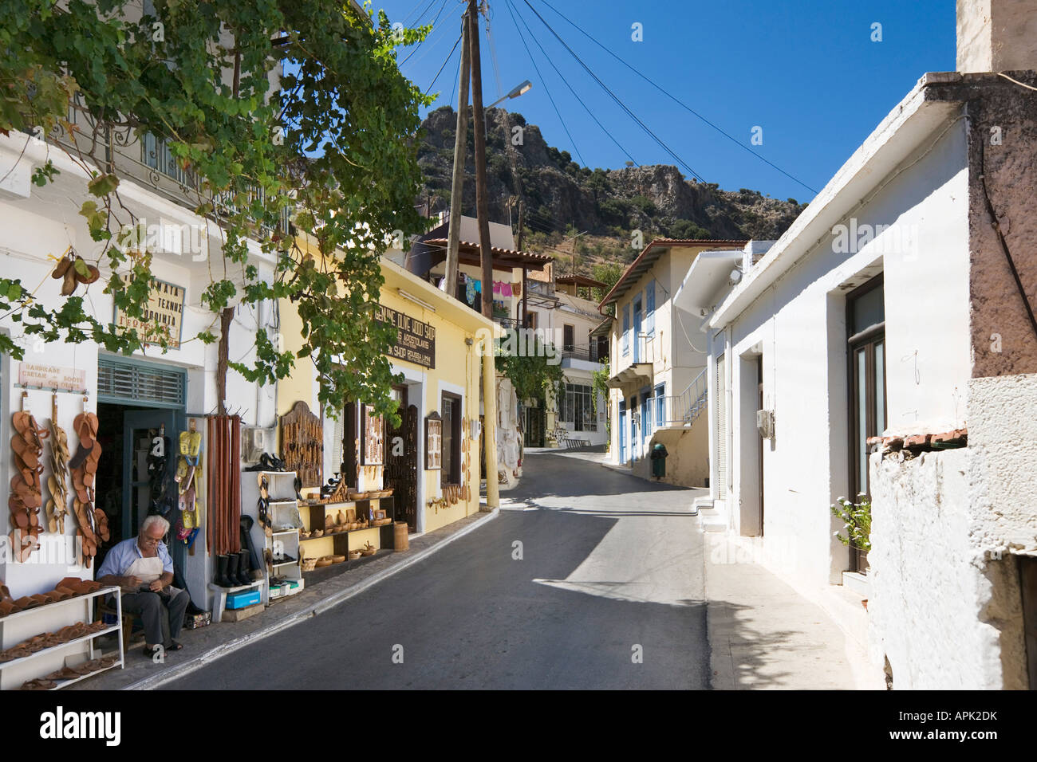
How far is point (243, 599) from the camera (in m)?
7.453
